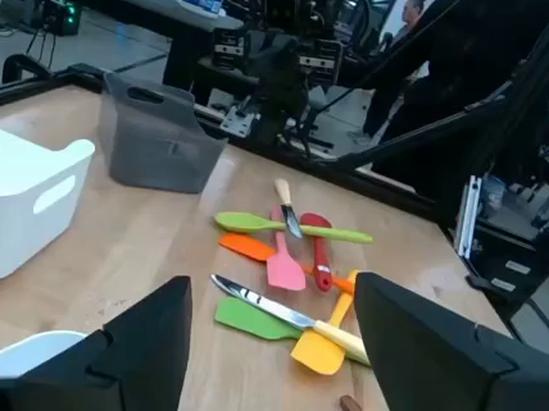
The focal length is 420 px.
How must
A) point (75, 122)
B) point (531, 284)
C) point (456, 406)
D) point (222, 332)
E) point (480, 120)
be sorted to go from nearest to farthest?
point (456, 406), point (222, 332), point (75, 122), point (480, 120), point (531, 284)

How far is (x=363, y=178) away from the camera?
0.80 metres

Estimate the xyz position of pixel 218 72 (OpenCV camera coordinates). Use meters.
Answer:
(-0.144, -0.338, 1.052)

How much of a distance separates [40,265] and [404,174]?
742mm

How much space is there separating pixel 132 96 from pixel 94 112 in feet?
0.26

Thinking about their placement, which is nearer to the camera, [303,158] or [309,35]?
[309,35]

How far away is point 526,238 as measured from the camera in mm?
845

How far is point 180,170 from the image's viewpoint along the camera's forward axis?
19.32 inches

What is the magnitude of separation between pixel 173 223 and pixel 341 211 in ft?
1.00

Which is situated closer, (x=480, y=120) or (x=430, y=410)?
(x=430, y=410)

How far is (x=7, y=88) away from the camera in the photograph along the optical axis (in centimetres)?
54.8

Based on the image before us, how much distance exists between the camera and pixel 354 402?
31.4cm

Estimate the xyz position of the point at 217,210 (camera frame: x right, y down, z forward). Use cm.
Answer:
(-7.1, 0.6, 50.8)

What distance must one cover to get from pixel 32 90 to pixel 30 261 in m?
0.40

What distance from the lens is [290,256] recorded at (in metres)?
0.44

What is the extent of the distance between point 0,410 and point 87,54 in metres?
3.82

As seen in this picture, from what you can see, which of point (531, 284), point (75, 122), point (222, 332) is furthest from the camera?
point (531, 284)

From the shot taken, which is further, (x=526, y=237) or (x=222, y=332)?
(x=526, y=237)

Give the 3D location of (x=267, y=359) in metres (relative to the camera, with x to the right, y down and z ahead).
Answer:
(-0.006, 0.117, 0.314)

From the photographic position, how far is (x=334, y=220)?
620 mm

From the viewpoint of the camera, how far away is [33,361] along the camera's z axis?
152mm

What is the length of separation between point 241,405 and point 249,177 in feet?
1.36

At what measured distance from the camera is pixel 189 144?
474 mm
